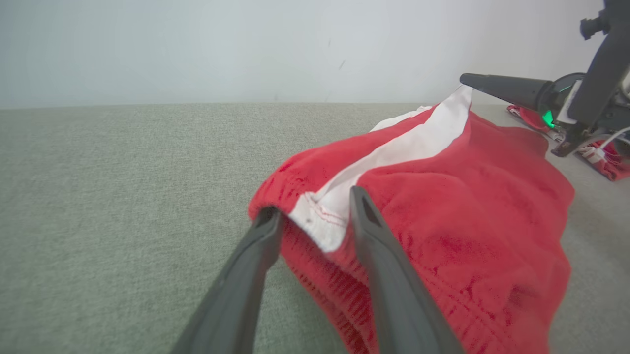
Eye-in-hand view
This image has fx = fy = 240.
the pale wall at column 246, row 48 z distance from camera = 38cm
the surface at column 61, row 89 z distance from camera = 33cm
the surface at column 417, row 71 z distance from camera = 52cm
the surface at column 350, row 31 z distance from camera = 41cm
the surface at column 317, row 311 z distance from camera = 12cm
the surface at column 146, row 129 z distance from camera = 20cm
